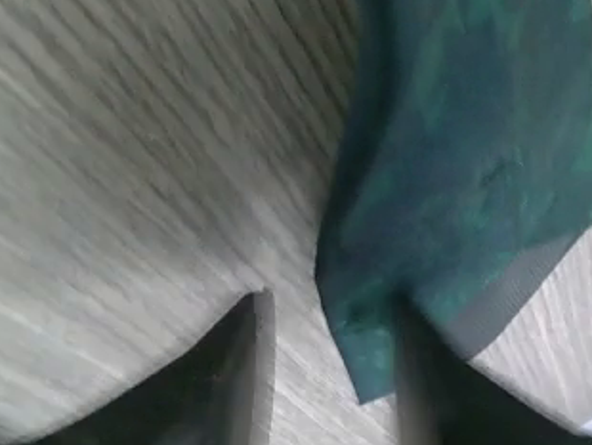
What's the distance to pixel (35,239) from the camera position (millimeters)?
Looks like 138 mm.
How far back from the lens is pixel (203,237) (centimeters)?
It's roughly 15.1 cm from the lens.
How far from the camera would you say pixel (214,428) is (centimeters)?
Close to 8.6 cm.
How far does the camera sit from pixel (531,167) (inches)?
Somewhere near 5.6 in.
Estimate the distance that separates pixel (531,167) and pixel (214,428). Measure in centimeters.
About 8.6 cm, straight-line.
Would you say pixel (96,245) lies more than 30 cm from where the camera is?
no
